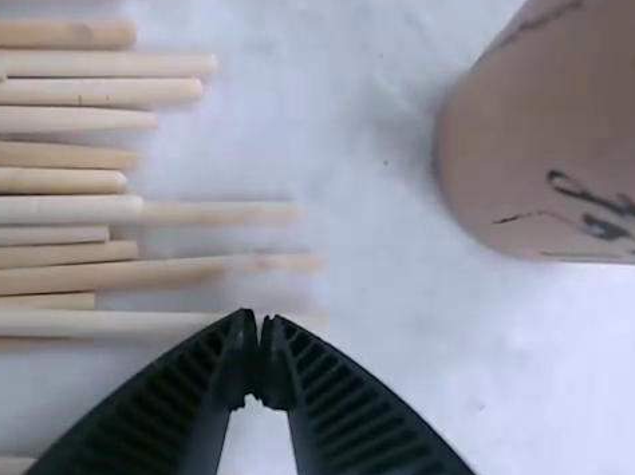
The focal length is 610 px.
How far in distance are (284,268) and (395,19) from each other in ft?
0.229

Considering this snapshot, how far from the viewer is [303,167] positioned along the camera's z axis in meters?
0.150

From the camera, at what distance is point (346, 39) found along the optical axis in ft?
0.510

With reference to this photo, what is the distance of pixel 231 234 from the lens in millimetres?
145

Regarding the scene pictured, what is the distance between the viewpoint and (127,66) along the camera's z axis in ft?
0.460

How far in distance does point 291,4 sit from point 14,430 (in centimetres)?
12.0

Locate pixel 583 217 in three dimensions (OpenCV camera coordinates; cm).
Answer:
(4.5, -0.3, 10.7)

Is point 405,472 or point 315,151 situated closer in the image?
point 405,472

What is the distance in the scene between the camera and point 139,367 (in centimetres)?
13.8

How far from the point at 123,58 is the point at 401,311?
0.089 metres

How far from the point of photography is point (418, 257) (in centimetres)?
15.3

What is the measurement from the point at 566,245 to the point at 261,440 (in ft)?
0.260

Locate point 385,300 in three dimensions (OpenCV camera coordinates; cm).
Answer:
(1.7, 1.6, 15.0)

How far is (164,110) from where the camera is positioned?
0.144 metres

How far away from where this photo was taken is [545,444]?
0.506 ft

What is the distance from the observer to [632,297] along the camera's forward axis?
0.163 m

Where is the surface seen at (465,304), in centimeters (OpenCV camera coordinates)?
(3.7, 1.7, 15.4)

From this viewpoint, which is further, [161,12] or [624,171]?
[161,12]

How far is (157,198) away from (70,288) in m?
0.028

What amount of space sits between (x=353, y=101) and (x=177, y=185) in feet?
0.159

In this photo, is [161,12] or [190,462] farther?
[161,12]
